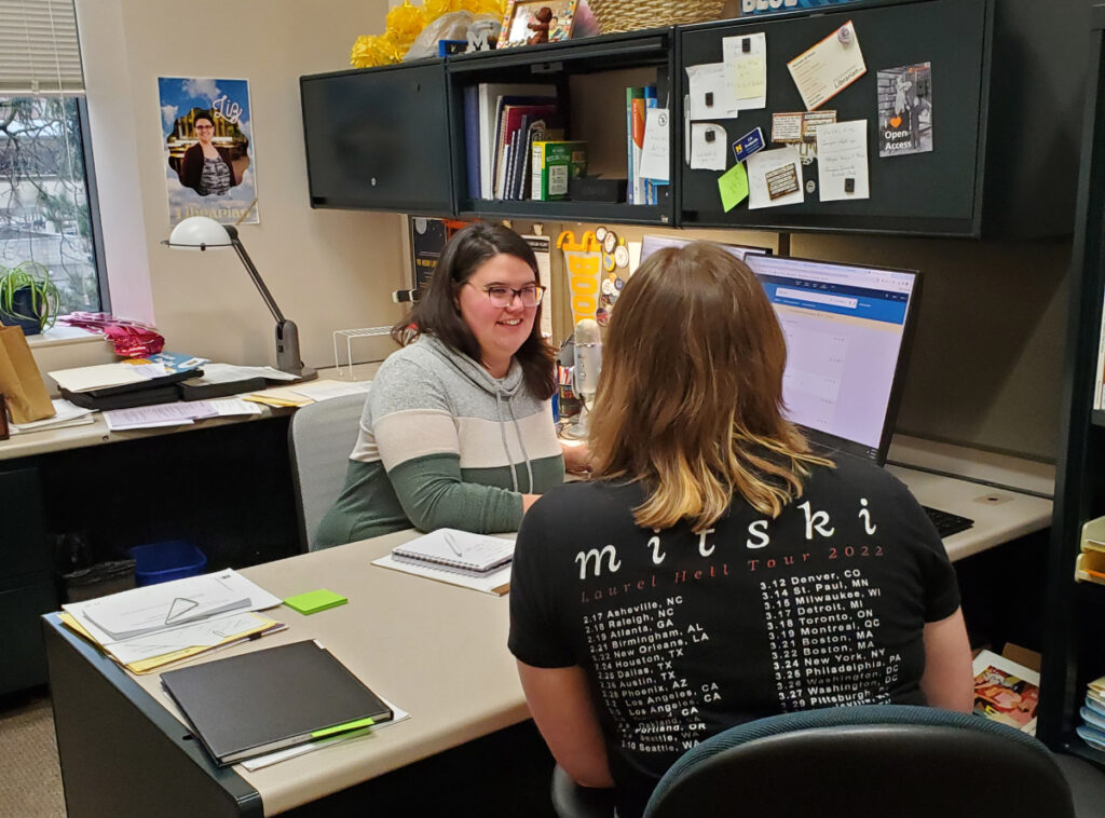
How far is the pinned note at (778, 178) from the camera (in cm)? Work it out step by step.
Opposite edges: (775, 148), (775, 207)
Actual span ≈ 11.3 cm
Span in the image = 207 - 148 = 59 px
Focal length ≈ 1080 px
Depth = focal length · actual span / span in the image = 1080 · 11.3 / 59 = 206.8 cm
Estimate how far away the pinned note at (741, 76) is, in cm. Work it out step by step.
Opposite edges: (743, 35), (747, 110)
Actual span ≈ 14.5 cm
Span in the image = √((747 - 743)² + (110 - 35)²) = 75 px
Depth = focal length · actual span / span in the image = 1080 · 14.5 / 75 = 208.8 cm
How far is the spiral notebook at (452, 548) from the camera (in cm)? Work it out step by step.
Opposite edges: (398, 545), (509, 563)
Actual span ≈ 19.7 cm
Span in the image = √((509 - 398)² + (563 - 545)²) = 112 px
Depth = focal length · actual span / span in the image = 1080 · 19.7 / 112 = 190.0 cm
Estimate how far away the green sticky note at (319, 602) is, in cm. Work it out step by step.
Opposite edges: (282, 602), (347, 599)
Actual span ≈ 10.5 cm
Span in the image = √((347 - 282)² + (602 - 599)²) = 65 px
Depth = focal length · actual span / span in the image = 1080 · 10.5 / 65 = 174.5 cm
